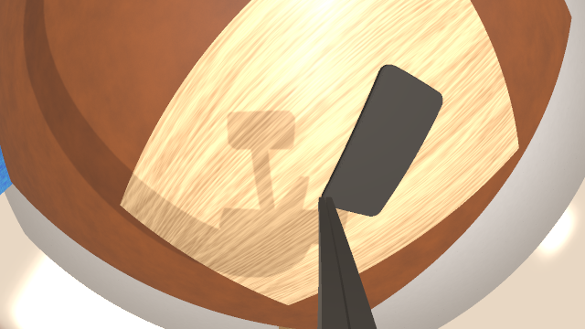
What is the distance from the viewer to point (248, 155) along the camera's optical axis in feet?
0.665

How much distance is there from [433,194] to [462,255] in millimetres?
2028

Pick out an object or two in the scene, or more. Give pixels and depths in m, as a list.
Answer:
- phone (383,142): 0.186 m

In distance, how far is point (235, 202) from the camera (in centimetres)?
23.0

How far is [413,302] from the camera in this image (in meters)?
1.848

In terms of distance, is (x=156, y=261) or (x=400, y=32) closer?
(x=400, y=32)

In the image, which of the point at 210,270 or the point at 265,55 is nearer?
the point at 265,55

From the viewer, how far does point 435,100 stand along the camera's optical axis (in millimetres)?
164

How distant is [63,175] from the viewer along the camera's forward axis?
0.221m

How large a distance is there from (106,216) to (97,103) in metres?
0.195

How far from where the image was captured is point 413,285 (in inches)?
63.99

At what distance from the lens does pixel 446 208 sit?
0.785 feet

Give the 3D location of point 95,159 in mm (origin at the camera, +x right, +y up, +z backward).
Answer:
(-264, 7, -206)

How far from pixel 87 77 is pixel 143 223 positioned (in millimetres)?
212

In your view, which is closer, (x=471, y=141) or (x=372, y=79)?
(x=372, y=79)

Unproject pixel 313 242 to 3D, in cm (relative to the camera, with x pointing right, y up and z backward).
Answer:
(2.6, -9.9, -26.2)

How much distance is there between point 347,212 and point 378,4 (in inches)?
8.37

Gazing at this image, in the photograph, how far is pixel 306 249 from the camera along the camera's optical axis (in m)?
0.269
